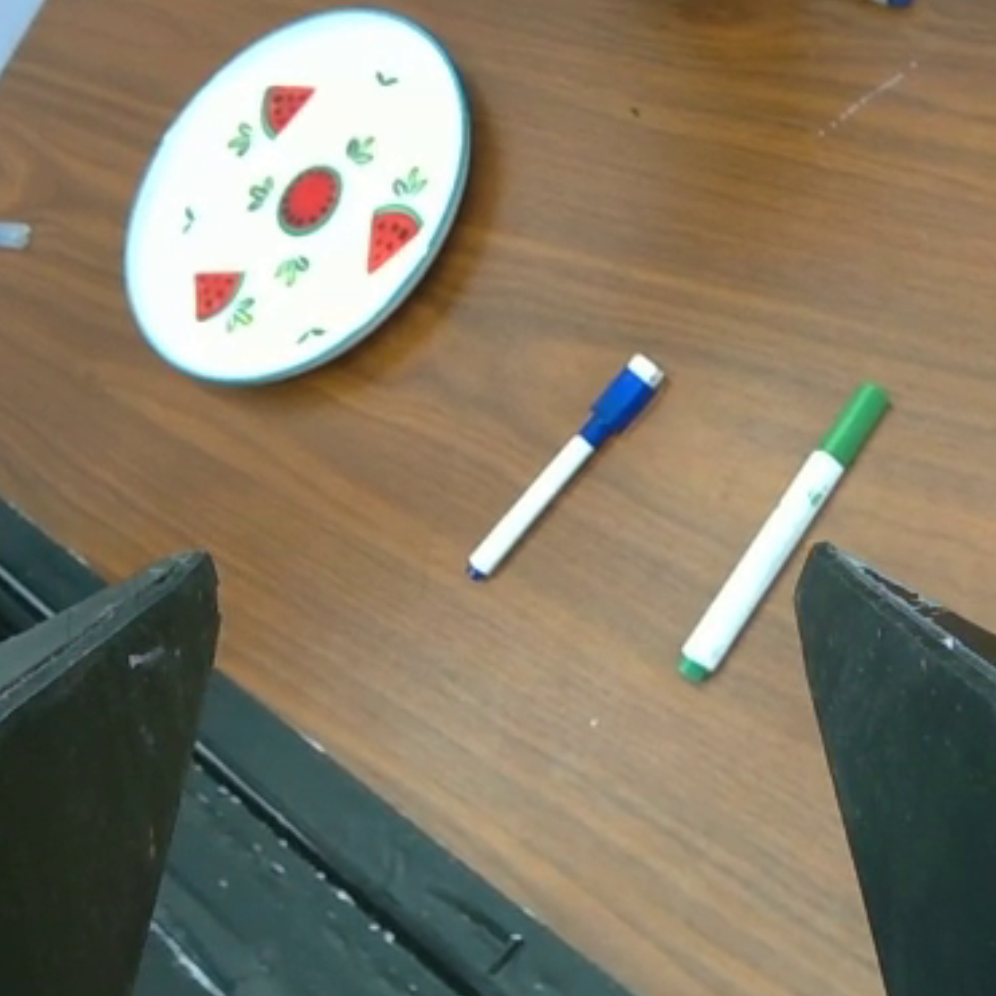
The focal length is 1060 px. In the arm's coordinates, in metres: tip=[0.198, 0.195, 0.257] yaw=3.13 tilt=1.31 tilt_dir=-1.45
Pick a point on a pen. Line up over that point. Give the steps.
Pen: pixel (779, 535)
Spot straight below the gripper: (838, 757)
Offset right in the image ≈ -0.010 m
Offset up in the image ≈ 0.076 m
Image right, in the arm's axes = (cos(yaw), sin(yaw)) = (cos(3.13), sin(3.13)) = (-1.000, 0.012)
Image up, in the arm's axes = (-sin(yaw), cos(yaw)) = (-0.012, -1.000)
Move = offset right × image right + offset up × image up = -0.010 × (-1.000, 0.012) + 0.076 × (-0.012, -1.000) = (0.009, -0.076) m
Target = tip + move = (0.198, 0.195) + (0.009, -0.076) = (0.207, 0.119) m
Distance to move = √(0.009² + (-0.076)²) = 0.077 m
Lined up to begin with (within 0.02 m)? 0.077 ≥ 0.02, so no
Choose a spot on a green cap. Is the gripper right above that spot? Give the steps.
Green cap: pixel (863, 409)
Spot straight below the gripper: (838, 757)
Offset right in the image ≈ 0.025 m
Offset up in the image ≈ 0.117 m
Image right, in the arm's axes = (cos(yaw), sin(yaw)) = (cos(3.13), sin(3.13)) = (-1.000, 0.012)
Image up, in the arm's axes = (-sin(yaw), cos(yaw)) = (-0.012, -1.000)
Move = offset right × image right + offset up × image up = 0.025 × (-1.000, 0.012) + 0.117 × (-0.012, -1.000) = (-0.026, -0.117) m
Target = tip + move = (0.198, 0.195) + (-0.026, -0.117) = (0.172, 0.078) m
Distance to move = √((-0.026)² + (-0.117)²) = 0.120 m
Lined up (within 0.02 m)? 0.120 ≥ 0.02, so no
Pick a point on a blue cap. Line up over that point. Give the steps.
Blue cap: pixel (637, 382)
Spot straight below the gripper: (838, 757)
Offset right in the image ≈ -0.057 m
Offset up in the image ≈ 0.142 m
Image right, in the arm's axes = (cos(yaw), sin(yaw)) = (cos(3.13), sin(3.13)) = (-1.000, 0.012)
Image up, in the arm's axes = (-sin(yaw), cos(yaw)) = (-0.012, -1.000)
Move = offset right × image right + offset up × image up = -0.057 × (-1.000, 0.012) + 0.142 × (-0.012, -1.000) = (0.055, -0.143) m
Target = tip + move = (0.198, 0.195) + (0.055, -0.143) = (0.253, 0.052) m
Distance to move = √(0.055² + (-0.143)²) = 0.153 m
Lined up to begin with (within 0.02 m)? 0.153 ≥ 0.02, so no
